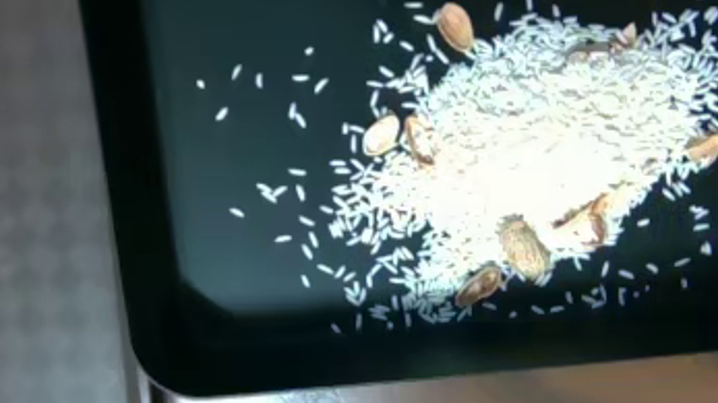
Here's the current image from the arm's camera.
**Question:** In this picture, how far from the camera is the surface at (133, 344)?
(A) 466 mm (B) 125 mm (C) 241 mm
**Answer:** (C) 241 mm

**Question:** How far does the camera sit from the surface at (543, 319)?
(A) 125 mm (B) 280 mm (C) 187 mm
**Answer:** (B) 280 mm

**Question:** Are the camera and the surface at (476, 401) separated by more than 390 mm?
(A) No (B) Yes
**Answer:** (A) No

**Question:** what's the real distance the surface at (212, 58) to the surface at (476, 401)
(A) 313 mm (B) 106 mm (C) 182 mm
**Answer:** (C) 182 mm

**Question:** depth of the surface at (212, 58)
(A) 273 mm (B) 457 mm (C) 766 mm (D) 1282 mm
**Answer:** (A) 273 mm

**Question:** Distance from the surface at (133, 344) to the surface at (543, 319)?
(A) 733 mm (B) 164 mm (C) 271 mm (D) 445 mm
**Answer:** (B) 164 mm

